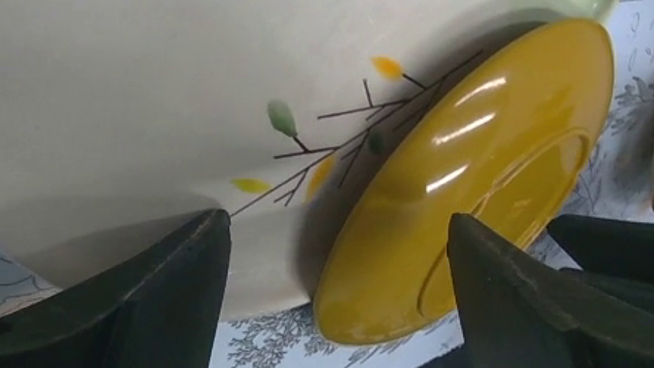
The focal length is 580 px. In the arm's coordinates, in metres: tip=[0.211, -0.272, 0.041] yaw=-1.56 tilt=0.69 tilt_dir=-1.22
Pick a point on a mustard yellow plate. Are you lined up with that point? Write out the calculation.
Mustard yellow plate: at (501, 149)
Spot straight below the gripper: (295, 186)
Error right in the picture ≈ 0.057 m
Error up in the picture ≈ 0.002 m
Picture right, in the arm's axes = (cos(yaw), sin(yaw)) = (cos(-1.56), sin(-1.56)) = (0.011, -1.000)
Picture up, in the arm's axes = (-sin(yaw), cos(yaw)) = (1.000, 0.011)
Move = error right · picture right + error up · picture up = 0.057 · (0.011, -1.000) + 0.002 · (1.000, 0.011) = (0.003, -0.057) m
New position = tip + move = (0.211, -0.272) + (0.003, -0.057) = (0.214, -0.329) m
Distance to move = √(0.003² + (-0.057)²) = 0.057 m
Lined up (within 0.02 m)? 0.057 ≥ 0.02, so no
